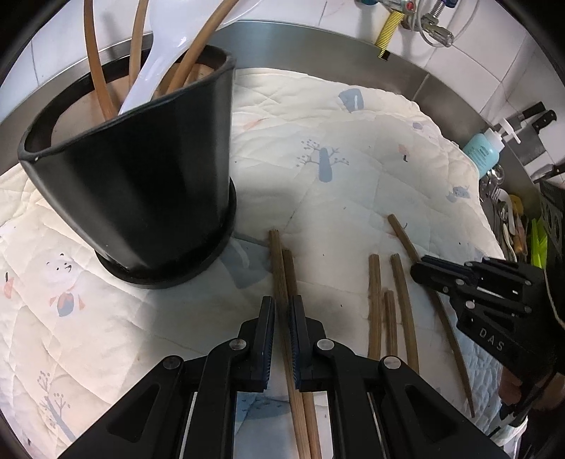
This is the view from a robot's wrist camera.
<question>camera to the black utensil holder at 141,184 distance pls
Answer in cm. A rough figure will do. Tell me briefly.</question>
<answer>6 cm.</answer>
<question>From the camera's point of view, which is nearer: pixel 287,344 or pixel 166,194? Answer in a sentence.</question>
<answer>Pixel 166,194 sits closer.</answer>
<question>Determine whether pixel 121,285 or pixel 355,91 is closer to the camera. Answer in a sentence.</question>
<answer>Pixel 121,285 is closer.</answer>
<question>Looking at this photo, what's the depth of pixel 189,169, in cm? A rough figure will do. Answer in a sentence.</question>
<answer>The depth is 7 cm.</answer>
